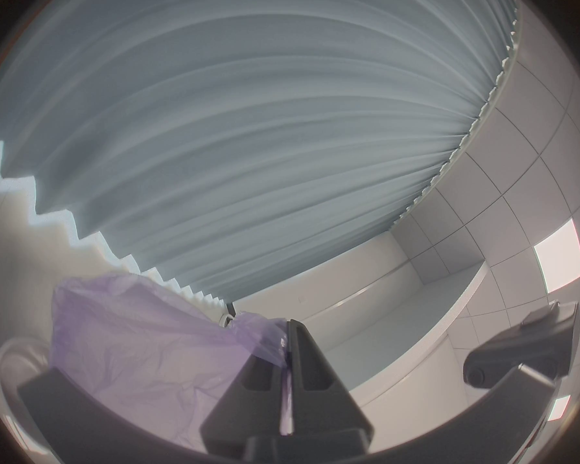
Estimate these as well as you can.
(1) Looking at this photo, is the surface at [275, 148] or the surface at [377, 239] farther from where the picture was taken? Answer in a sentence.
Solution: As for the surface at [275, 148] and the surface at [377, 239], the farther away is the surface at [377, 239].
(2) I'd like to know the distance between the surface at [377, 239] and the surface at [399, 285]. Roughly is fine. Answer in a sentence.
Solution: The surface at [377, 239] and the surface at [399, 285] sit about 76 cm from each other.
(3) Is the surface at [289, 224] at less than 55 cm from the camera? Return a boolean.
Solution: False
